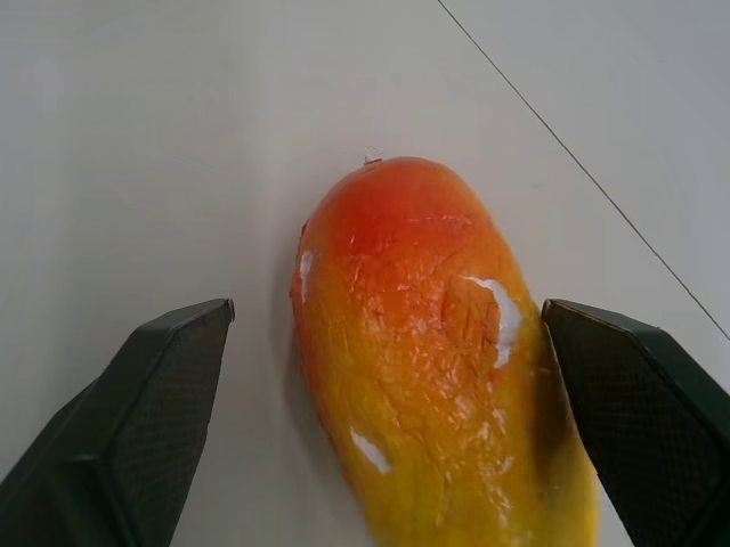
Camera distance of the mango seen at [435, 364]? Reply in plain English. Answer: The range from the camera to the mango seen at [435, 364] is 0.076 m.
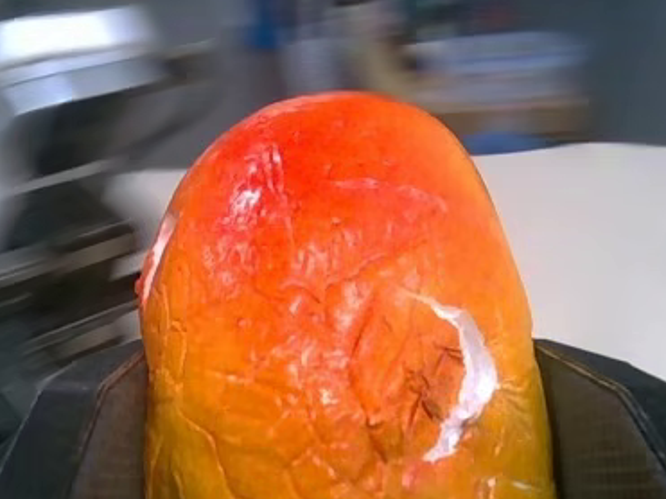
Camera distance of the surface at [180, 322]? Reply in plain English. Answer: The range from the camera to the surface at [180, 322] is 0.080 m.
